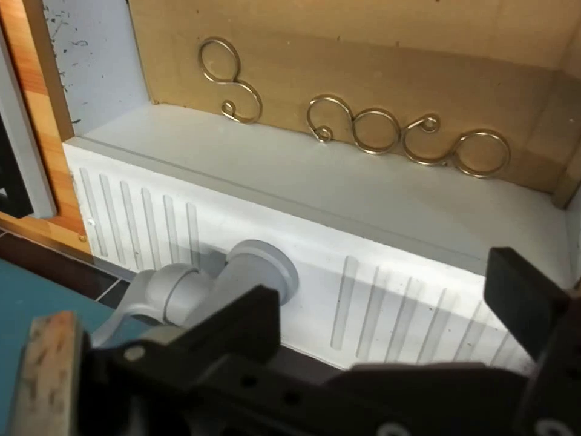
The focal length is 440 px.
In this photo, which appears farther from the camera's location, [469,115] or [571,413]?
[469,115]

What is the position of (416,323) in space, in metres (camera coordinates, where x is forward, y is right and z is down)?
(0.262, 0.075, 0.063)

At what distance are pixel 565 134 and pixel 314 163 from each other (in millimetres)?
156

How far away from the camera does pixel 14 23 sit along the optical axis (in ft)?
0.942

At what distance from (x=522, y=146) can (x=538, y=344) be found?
0.190m

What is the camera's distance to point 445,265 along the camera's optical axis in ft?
0.767

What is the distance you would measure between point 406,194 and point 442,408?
210 mm

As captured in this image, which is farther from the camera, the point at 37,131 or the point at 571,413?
the point at 37,131

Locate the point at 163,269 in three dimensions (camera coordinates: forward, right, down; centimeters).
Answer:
(26.6, -7.6, 3.1)

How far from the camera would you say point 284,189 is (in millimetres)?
283

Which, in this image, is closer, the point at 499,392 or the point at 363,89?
the point at 499,392

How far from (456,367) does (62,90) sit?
12.49 inches

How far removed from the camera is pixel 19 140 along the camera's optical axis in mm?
321

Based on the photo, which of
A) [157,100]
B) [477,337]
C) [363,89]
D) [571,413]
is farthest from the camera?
[157,100]

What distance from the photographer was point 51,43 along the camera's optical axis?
0.299 meters

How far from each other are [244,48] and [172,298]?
0.629 feet

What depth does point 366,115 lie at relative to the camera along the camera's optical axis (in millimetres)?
316

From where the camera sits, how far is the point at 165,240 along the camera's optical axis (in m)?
0.325

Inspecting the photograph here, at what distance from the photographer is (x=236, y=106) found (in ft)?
1.181

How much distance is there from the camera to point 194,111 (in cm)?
37.7

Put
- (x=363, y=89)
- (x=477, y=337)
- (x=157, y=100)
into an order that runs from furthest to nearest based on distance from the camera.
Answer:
(x=157, y=100)
(x=363, y=89)
(x=477, y=337)

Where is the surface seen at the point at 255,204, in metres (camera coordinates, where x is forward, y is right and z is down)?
(0.270, -0.021, -0.008)

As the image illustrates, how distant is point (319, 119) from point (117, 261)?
0.199m
